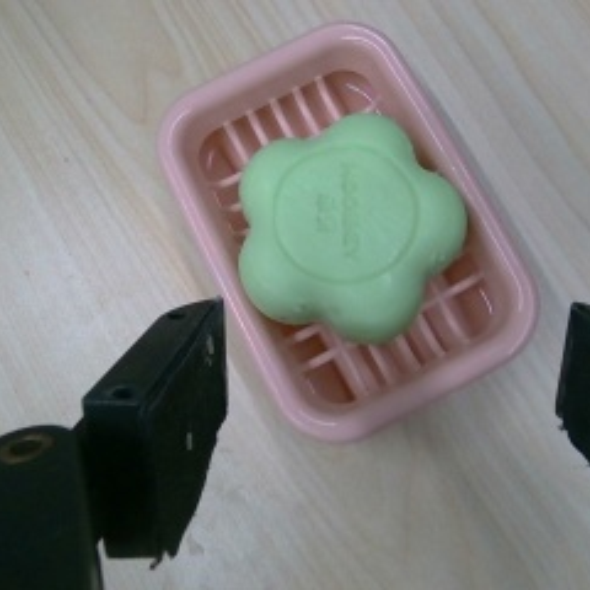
Q1. Looking at the soap, how wide is it?
(A) 6.0 cm (B) 24.4 cm (C) 12.1 cm
A1. A

Q2. For my depth test, please say which of the dish and the soap is the farther object.
(A) the dish (B) the soap
A2. A

Q3. how far the dish at (190, 121) from the soap at (352, 229)
(A) 3.7 cm (B) 7.1 cm
A3. B

